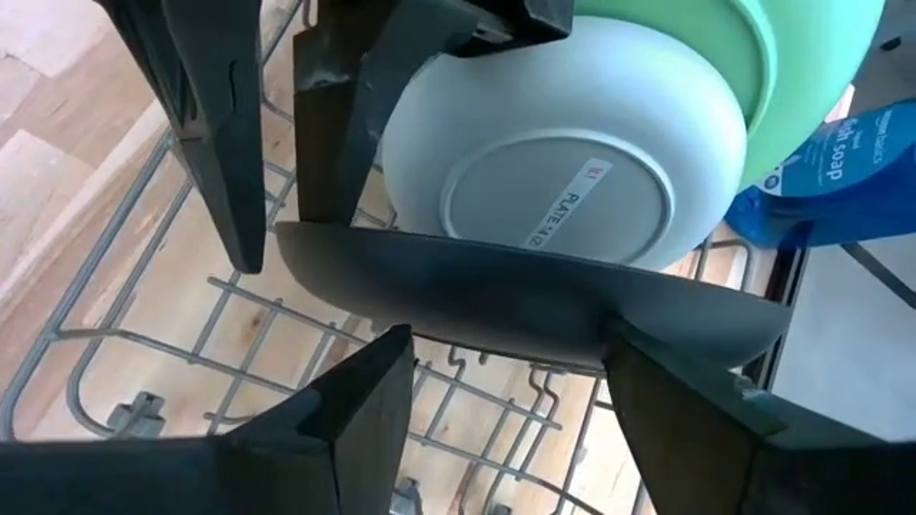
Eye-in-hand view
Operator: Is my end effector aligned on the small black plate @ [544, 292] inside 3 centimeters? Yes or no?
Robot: Yes.
